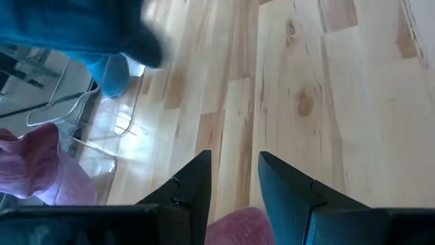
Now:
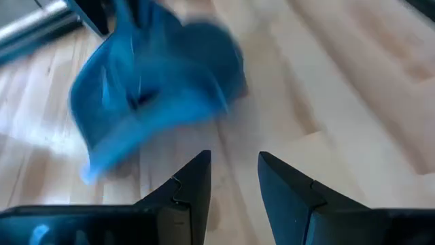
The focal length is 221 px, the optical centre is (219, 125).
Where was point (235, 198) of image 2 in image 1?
[326, 99]
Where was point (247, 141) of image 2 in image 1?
[345, 62]
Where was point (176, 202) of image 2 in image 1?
on the gripper
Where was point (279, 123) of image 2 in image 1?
[379, 50]
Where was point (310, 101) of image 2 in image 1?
[417, 34]
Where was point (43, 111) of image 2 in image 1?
[182, 29]
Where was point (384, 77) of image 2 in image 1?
out of view
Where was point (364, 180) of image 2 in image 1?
out of view
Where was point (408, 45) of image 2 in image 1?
out of view
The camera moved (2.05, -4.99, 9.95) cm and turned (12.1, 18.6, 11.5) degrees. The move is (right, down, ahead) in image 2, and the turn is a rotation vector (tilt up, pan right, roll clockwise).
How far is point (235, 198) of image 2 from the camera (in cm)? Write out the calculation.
Match in image 1: (326, 99)
Lens distortion: small
Without the rotation = (326, 99) rotated by (-12.1, -18.6, -11.5) degrees = (245, 134)
Parallax in y = 134 - 198 = -64 px
Pixels from centre = 134 - 125 = 9 px
Depth = (focal length * move down - pixels from centre * move ahead) / parallax = (221 * (-4.99) - 9 * 9.95) / (-64) = (-1102.79 - 89.55) / (-64) = -1192.34 / (-64) = 18.6 cm
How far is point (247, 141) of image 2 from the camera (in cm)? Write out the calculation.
Match in image 1: (345, 62)
Lens distortion: small
Without the rotation = (345, 62) rotated by (-12.1, -18.6, -11.5) degrees = (251, 101)
Parallax in y = 101 - 141 = -40 px
Pixels from centre = 101 - 125 = -24 px
Depth = (focal length * move down - pixels from centre * move ahead) / parallax = (221 * (-4.99) - (-24) * 9.95) / (-40) = (-1102.79 - (-238.8)) / (-40) = -863.99 / (-40) = 21.6 cm
